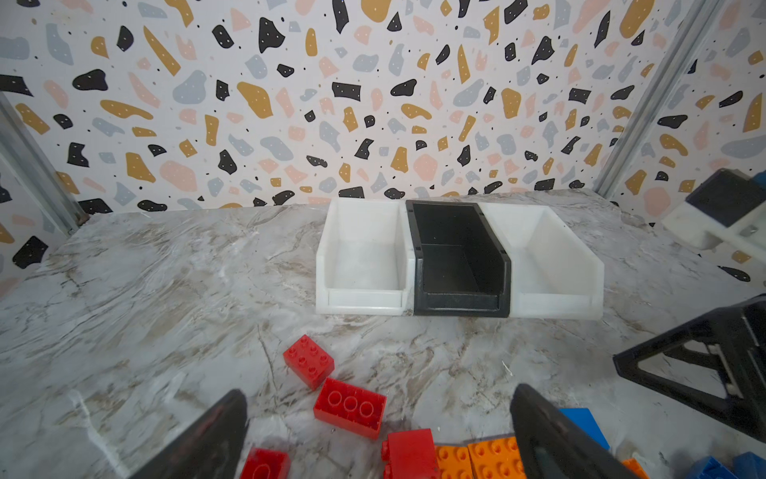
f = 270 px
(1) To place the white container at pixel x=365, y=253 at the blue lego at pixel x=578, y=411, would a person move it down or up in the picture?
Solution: down
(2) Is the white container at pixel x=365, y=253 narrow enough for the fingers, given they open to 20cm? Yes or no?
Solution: yes
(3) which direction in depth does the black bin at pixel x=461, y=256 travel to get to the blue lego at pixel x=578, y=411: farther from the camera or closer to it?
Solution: closer
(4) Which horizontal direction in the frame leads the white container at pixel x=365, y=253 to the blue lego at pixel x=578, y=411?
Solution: right
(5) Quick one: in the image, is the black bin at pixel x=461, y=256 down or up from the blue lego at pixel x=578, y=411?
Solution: up
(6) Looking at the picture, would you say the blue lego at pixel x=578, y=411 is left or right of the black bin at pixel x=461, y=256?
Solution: right
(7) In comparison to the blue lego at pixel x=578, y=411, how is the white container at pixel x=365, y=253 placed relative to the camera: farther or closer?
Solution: farther
